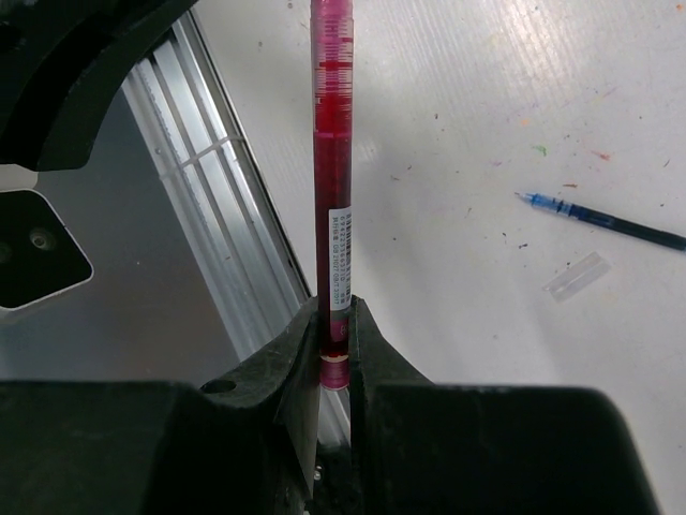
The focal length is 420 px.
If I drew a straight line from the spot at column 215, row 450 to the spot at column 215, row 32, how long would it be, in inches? 15.8 inches
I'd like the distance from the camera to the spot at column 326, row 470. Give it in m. 0.111 metres
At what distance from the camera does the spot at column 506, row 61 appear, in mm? 290 millimetres
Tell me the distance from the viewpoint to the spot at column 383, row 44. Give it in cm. 31.6 centimetres
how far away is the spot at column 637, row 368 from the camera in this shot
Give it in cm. 30.0 centimetres
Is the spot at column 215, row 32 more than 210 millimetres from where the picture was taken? yes
